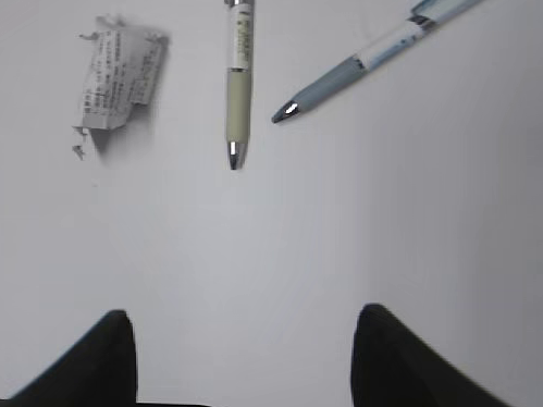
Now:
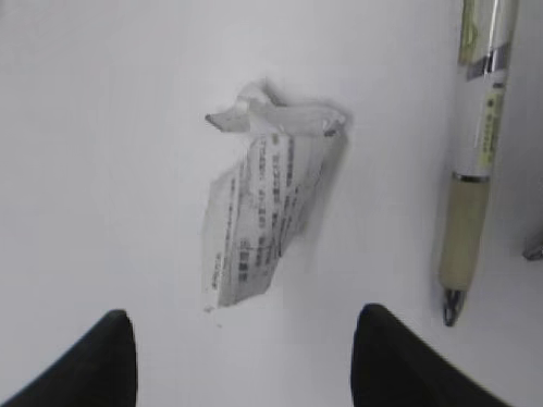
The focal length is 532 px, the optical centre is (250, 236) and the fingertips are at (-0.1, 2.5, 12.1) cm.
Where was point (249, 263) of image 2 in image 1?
[91, 102]
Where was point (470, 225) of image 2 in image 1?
[236, 99]
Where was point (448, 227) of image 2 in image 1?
[226, 102]
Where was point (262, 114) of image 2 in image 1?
[106, 25]
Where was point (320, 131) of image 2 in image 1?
[142, 36]
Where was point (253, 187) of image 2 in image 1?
[95, 60]
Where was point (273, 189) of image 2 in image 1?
[106, 60]
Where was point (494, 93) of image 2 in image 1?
[241, 17]
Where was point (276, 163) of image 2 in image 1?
[109, 46]
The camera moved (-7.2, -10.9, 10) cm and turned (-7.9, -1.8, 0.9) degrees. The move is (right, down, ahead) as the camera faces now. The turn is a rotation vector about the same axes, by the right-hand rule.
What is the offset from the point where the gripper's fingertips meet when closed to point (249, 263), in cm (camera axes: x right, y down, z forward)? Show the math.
Same point in image 1: (91, 102)
Lens distortion: small
With the camera's turn undone = (91, 102) rotated by (7.9, 1.8, -0.9) degrees = (100, 25)
Parallax in y = 25 − 263 = -238 px
Pixels from centre = 25 − 236 = -211 px
Depth = (focal length × move down − pixels from centre × move ahead) ÷ parallax = (532 × (-10.9) − (-211) × 10) ÷ (-238) = (-5798.8 − (-2110)) ÷ (-238) = -3688.8 ÷ (-238) = 15.5 cm
Right of the camera = (x − centre x) × depth ÷ focal length = (249 − 250) × 15.5 ÷ 532 = 0.0 cm
Down from the camera = (y − centre y) × depth ÷ focal length = (263 − 236) × 15.5 ÷ 532 = 0.8 cm
Offset = (right, down, depth) − fingertips = (0.0, 0.8, 15.5) − (-0.1, 2.5, 12.1) = (0.1, -1.7, 3.4) cm
Between the fingers? no
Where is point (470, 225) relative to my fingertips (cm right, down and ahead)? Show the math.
Same point in image 1: (236, 99)
Lens distortion: small
With the camera's turn undone = (236, 99) rotated by (7.9, 1.8, -0.9) degrees = (250, 18)
Parallax in x = 250 − 470 = -220 px
Pixels from centre = 250 − 250 = 0 px
Depth = (focal length × move right − pixels from centre × move ahead) ÷ parallax = (532 × (-7.2) − 0 × 10) ÷ (-220) = (-3830.4 − 0) ÷ (-220) = -3830.4 ÷ (-220) = 17.4 cm
Right of the camera = (x − centre x) × depth ÷ focal length = (470 − 250) × 17.4 ÷ 532 = 7.2 cm
Down from the camera = (y − centre y) × depth ÷ focal length = (225 − 236) × 17.4 ÷ 532 = -0.4 cm
Offset = (right, down, depth) − fingertips = (7.2, -0.4, 17.4) − (-0.1, 2.5, 12.1) = (7.3, -2.9, 5.3) cm
Between the fingers? no
